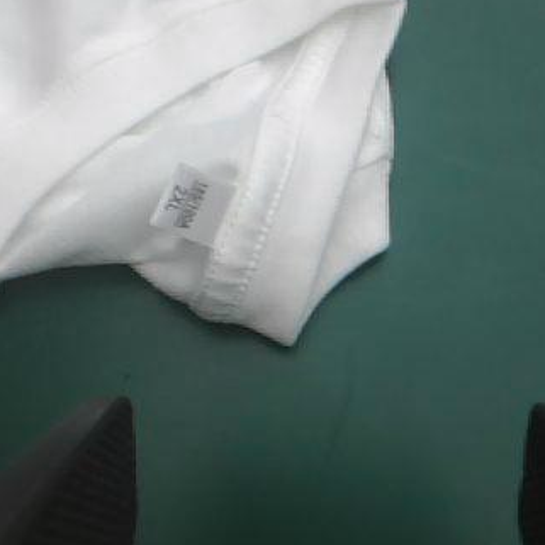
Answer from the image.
Prompt: How far must the end effector travel sideways and vertically to aim directly at the small size label located at (174, 199) (cm)?
Response: Shift 3.4 centimetres to the left and 1.6 centimetres up.

Prompt: If the end effector should aim straight at the T-shirt located at (33, 41), what in-plane move is needed (cm)?
Response: 7.9 centimetres to the left and 4.3 centimetres up, roughly.

Prompt: fingertips to the T-shirt located at (33, 41), forward component along the tool axis only (cm)?
Response: About 13.0 centimetres, forward only.

